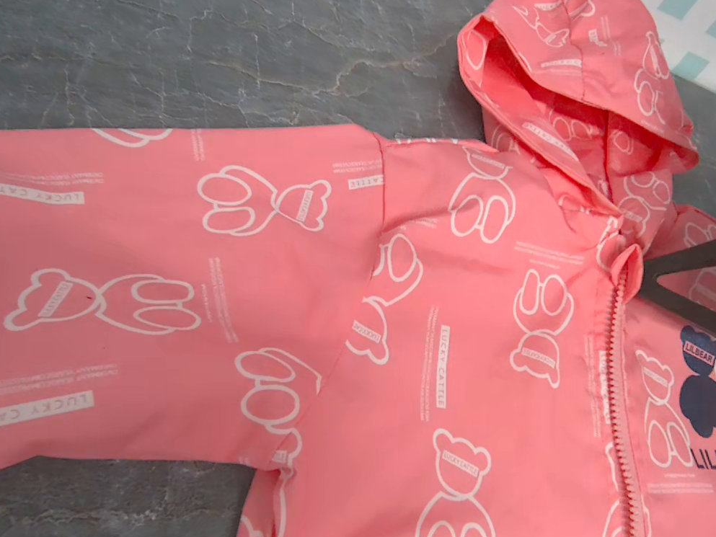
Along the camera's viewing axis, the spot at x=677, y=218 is 0.337 metres out.
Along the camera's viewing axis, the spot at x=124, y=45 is 0.306 metres out.
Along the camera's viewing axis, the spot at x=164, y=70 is 0.306 metres out.
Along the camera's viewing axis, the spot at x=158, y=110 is 0.292 metres out.
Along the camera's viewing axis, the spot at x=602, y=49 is 0.343 metres out.
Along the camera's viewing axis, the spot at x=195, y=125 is 0.293 metres out.
